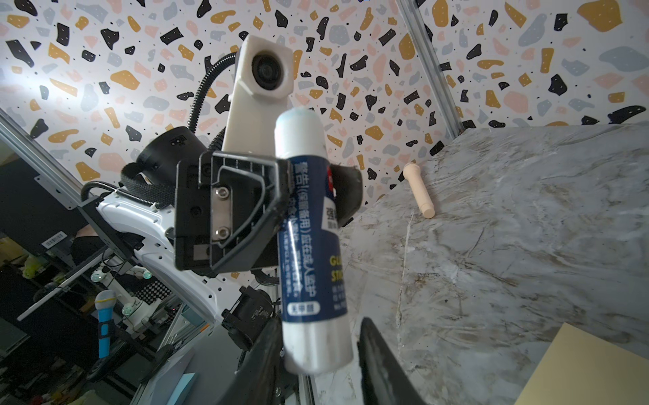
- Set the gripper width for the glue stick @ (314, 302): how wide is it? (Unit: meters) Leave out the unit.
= 0.023
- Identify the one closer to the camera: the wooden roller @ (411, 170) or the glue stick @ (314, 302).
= glue stick
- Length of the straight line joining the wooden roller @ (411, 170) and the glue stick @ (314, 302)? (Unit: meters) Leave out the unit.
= 0.647
